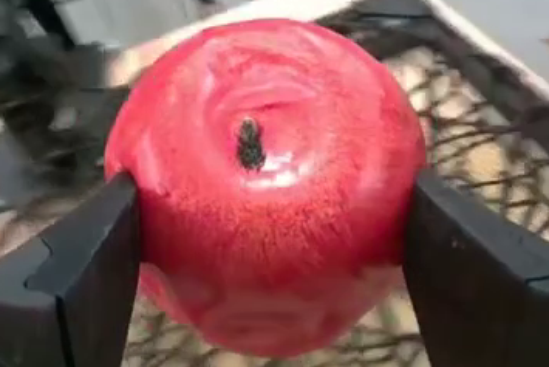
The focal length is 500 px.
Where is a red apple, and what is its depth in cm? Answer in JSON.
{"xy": [266, 143], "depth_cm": 9.0}
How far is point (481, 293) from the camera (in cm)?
6.7
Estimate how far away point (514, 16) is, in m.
1.704
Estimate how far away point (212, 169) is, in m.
0.089
